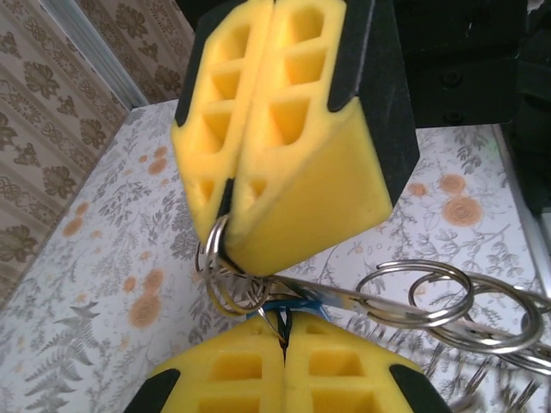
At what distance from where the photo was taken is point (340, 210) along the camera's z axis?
2.79 inches

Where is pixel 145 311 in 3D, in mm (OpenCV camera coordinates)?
(-171, 133, 427)

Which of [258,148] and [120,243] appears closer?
[258,148]

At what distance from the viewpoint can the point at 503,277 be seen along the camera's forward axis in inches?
12.44

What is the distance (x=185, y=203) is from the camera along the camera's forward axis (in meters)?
0.527

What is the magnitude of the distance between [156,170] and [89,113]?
0.270 m

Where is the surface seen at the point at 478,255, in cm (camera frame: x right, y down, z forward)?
(20.2, 4.9, 33.6)

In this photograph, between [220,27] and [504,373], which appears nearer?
[220,27]

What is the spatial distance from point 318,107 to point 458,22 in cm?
6.1

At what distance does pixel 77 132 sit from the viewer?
700 mm

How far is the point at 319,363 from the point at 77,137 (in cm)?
78.4

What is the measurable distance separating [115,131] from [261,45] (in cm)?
79.6

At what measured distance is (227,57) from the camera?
88mm

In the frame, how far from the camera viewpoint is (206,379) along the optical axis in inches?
2.44

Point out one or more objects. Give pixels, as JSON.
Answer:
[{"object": "keyring", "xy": [413, 297]}]

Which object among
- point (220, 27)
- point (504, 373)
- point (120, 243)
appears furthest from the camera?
point (120, 243)

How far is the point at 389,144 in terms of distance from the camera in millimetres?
73

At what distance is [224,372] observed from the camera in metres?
0.073
